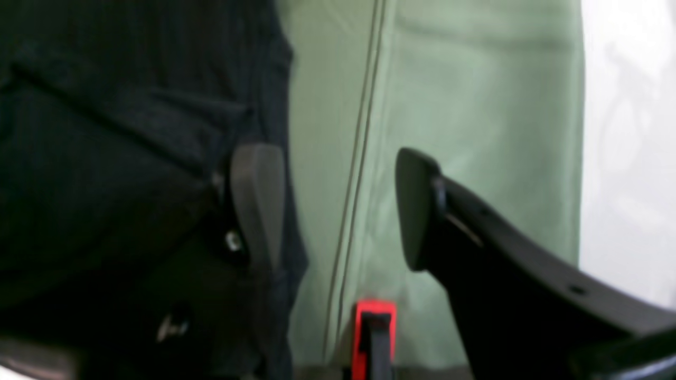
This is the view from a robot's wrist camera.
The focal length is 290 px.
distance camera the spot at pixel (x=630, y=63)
The picture puts the spot at pixel (x=630, y=63) at a depth of 23.5cm.
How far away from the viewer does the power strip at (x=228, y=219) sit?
I don't see a power strip.
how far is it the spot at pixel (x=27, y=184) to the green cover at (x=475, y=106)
The actual distance between the spot at pixel (x=27, y=184) and the green cover at (x=475, y=106) is close to 33.5cm.
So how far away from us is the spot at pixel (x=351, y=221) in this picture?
The picture puts the spot at pixel (x=351, y=221) at a depth of 21.4cm.
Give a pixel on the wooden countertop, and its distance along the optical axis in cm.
I don't see the wooden countertop anywhere in the frame.
